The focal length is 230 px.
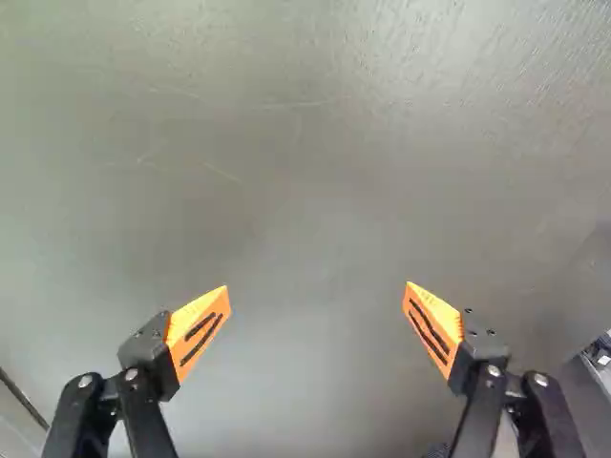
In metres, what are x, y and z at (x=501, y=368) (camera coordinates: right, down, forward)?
(0.090, 0.063, 0.108)

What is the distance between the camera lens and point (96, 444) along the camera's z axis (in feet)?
0.286

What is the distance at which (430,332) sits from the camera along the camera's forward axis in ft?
0.469

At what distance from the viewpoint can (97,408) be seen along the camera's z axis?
0.095 metres

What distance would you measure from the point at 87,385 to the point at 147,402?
0.103 ft

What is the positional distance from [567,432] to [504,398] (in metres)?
0.021

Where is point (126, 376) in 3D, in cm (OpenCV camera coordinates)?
(-8.2, 6.1, 9.8)

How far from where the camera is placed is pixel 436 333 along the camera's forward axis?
0.135m

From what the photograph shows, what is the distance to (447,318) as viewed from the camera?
0.136 meters

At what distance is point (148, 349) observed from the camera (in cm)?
10.6

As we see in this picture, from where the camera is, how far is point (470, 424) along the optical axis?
0.084 meters

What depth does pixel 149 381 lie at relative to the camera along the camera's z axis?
100 mm

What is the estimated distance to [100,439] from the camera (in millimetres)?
92

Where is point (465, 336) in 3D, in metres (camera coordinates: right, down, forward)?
(0.076, 0.049, 0.114)

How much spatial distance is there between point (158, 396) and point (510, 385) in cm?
16.3
